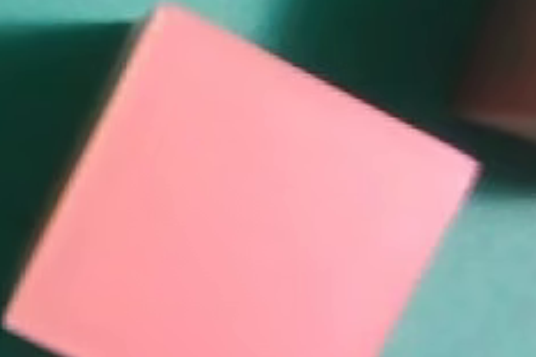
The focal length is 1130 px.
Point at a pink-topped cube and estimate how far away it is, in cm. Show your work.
Pixel: (231, 254)
Opposite edges: (79, 160), (396, 319)
Size in pixels = sqrt((396 - 79)^2 + (319 - 160)^2) = 355 px
Actual size ≈ 3.0 cm
Depth = focal length * actual size / size in pixels = 1130 * 3.0 / 355 = 9.5 cm
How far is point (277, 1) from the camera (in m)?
0.123
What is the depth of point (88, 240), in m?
0.094
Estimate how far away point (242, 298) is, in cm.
9.5
